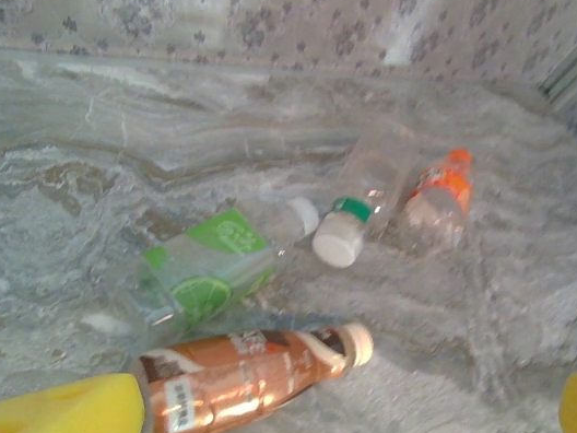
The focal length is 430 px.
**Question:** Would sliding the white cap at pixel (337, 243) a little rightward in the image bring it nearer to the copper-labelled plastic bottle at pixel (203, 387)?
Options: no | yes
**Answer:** no

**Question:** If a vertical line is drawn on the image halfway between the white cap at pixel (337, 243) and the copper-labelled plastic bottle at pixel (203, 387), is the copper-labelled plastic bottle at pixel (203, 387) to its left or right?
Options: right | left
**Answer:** left

